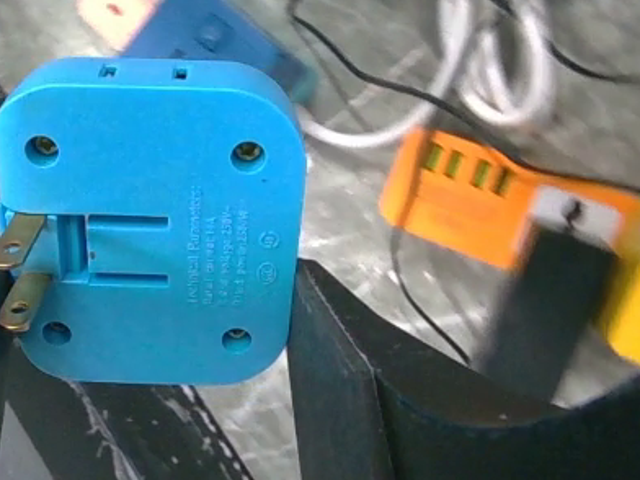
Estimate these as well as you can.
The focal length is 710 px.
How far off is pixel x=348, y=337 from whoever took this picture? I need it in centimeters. 10.0
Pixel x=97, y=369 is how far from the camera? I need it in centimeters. 13.9
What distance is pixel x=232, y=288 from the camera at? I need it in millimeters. 134
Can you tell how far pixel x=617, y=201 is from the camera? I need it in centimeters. 32.5
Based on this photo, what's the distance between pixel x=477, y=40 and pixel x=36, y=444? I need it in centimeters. 35.3
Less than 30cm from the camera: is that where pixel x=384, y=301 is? nope
